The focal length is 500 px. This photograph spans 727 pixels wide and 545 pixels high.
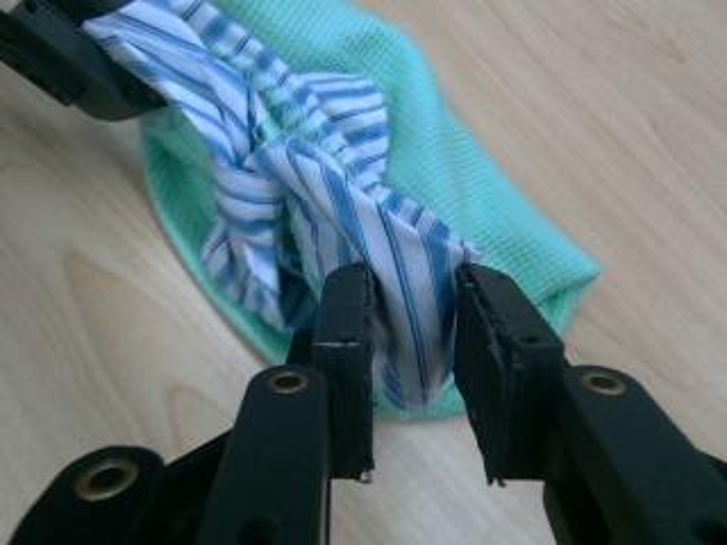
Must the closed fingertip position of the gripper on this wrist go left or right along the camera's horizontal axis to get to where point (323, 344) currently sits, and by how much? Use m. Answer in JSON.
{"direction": "left", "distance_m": 0.017}

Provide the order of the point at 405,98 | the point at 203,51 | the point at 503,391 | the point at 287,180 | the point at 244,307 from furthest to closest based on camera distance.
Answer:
the point at 405,98
the point at 244,307
the point at 203,51
the point at 287,180
the point at 503,391

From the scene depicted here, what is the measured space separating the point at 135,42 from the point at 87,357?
0.298 feet

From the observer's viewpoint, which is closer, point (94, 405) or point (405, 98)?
point (94, 405)

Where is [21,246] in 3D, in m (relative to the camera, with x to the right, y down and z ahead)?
(-0.109, -0.008, 0.158)

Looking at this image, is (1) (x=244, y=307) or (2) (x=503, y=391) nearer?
(2) (x=503, y=391)

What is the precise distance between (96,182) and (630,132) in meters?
0.22

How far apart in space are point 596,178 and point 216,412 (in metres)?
0.17

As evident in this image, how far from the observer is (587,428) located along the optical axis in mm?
60

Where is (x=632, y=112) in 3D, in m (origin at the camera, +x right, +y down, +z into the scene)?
(0.124, -0.074, 0.224)

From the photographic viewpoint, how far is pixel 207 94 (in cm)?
13.1

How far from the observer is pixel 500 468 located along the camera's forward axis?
3.02 inches

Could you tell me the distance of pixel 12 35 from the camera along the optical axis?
12.5cm

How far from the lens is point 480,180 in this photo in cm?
18.1

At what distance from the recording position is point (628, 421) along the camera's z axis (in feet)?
0.20

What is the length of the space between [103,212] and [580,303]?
0.17m

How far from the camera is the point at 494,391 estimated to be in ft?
0.25

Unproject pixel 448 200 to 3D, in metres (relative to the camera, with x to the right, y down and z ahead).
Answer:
(0.029, -0.025, 0.170)

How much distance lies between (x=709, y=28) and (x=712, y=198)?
0.377ft

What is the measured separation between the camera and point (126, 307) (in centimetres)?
15.5

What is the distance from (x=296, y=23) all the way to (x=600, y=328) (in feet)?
0.49

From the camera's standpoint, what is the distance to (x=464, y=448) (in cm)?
15.3

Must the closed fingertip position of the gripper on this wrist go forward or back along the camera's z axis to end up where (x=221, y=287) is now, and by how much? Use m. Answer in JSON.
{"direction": "forward", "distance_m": 0.043}

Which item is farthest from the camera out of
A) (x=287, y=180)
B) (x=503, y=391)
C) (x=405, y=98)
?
(x=405, y=98)

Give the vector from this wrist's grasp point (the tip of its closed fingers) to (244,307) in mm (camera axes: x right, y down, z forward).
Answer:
(-48, 4, 42)

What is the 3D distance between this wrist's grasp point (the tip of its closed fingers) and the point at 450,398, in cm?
5.6
